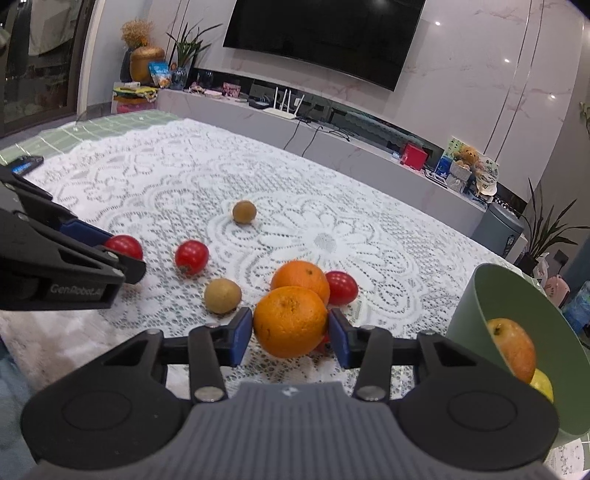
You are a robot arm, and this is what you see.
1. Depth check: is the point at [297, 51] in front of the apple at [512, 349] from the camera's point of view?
No.
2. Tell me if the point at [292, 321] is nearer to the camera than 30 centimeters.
Yes.
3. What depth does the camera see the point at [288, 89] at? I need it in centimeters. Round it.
The camera is 164 centimeters from the point at [288, 89].
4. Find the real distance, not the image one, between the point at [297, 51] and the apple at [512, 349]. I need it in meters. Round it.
Somewhere around 1.87 meters.
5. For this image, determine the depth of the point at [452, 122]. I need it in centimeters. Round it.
About 140 centimeters.
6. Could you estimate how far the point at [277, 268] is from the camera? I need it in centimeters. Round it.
26 centimeters or so.
